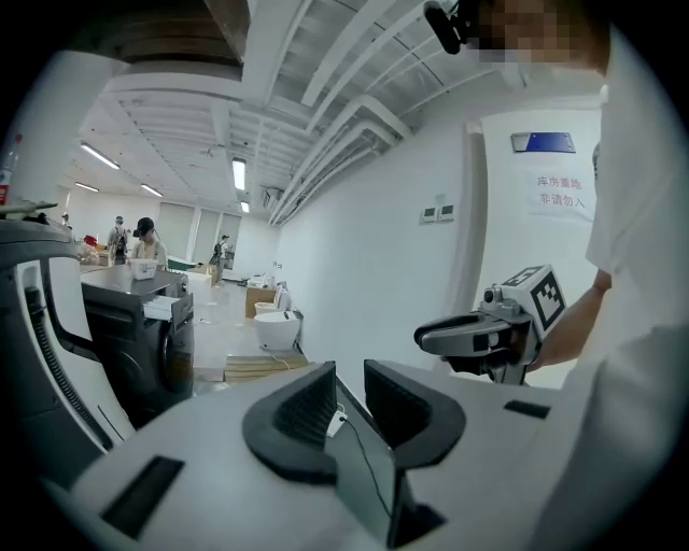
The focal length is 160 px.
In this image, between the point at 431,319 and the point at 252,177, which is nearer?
the point at 431,319

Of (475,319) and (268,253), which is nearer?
(475,319)

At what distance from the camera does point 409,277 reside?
91.6cm

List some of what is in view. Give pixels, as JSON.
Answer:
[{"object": "machine", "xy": [145, 334]}]

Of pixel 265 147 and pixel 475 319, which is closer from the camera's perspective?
pixel 475 319

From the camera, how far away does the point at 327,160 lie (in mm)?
1554

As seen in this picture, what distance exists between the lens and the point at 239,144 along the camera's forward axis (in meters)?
1.71

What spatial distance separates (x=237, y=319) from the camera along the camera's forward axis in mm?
2771

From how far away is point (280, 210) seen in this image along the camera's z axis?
3763 mm

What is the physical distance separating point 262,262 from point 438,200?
5.17 meters

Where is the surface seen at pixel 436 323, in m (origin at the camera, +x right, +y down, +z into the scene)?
(0.127, 0.064, 0.210)

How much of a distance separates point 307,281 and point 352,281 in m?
1.14

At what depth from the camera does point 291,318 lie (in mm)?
2305

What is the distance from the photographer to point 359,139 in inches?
49.90

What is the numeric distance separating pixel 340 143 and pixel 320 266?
138.1 centimetres

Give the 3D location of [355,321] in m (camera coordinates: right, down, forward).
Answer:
(0.074, 0.346, 1.298)

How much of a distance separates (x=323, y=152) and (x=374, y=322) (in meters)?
1.75

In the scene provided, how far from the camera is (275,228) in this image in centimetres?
484.6
